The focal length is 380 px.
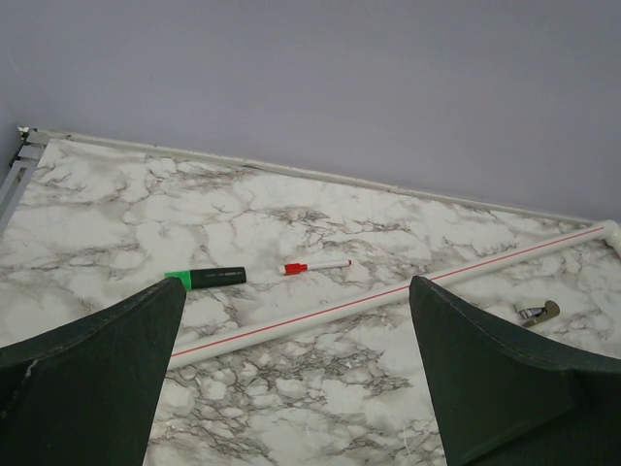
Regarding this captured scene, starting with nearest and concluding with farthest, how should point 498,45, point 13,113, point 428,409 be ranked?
point 498,45, point 428,409, point 13,113

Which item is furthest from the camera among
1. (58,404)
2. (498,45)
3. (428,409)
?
(428,409)

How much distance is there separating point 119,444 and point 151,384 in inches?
0.83

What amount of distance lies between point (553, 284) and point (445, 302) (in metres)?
0.672

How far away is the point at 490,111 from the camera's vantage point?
542 mm

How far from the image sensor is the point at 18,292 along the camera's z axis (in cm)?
45.0

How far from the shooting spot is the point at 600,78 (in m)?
0.489

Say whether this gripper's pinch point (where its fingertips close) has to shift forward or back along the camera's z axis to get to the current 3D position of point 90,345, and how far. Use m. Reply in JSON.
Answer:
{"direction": "back", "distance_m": 0.060}

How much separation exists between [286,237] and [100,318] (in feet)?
1.571

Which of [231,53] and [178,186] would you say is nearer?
[231,53]

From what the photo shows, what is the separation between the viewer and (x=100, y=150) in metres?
0.577

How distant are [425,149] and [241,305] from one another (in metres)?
0.378

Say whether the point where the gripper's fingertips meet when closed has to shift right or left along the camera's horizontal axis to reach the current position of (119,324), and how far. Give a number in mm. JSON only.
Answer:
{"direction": "left", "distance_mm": 46}

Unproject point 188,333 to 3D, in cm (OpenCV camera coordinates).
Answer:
(-15.6, 12.0, 47.4)

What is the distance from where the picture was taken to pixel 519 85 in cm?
50.2

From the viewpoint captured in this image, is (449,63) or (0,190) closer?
(449,63)

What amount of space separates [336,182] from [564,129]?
0.358m

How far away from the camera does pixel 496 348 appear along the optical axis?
0.079m

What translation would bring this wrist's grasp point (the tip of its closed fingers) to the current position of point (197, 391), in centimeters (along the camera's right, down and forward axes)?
(-13.0, 16.2, 29.5)

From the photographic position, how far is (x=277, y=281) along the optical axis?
1.766 ft

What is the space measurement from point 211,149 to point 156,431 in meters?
0.413

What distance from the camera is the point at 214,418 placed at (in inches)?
17.09

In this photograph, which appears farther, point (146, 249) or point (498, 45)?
point (146, 249)

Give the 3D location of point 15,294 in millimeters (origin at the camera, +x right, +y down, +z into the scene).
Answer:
(-357, 68, 449)

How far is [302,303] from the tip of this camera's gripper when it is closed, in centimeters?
38.9

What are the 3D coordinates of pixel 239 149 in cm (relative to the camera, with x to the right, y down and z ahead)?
(-12.2, -14.5, 62.0)

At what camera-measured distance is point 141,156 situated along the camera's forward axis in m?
0.589
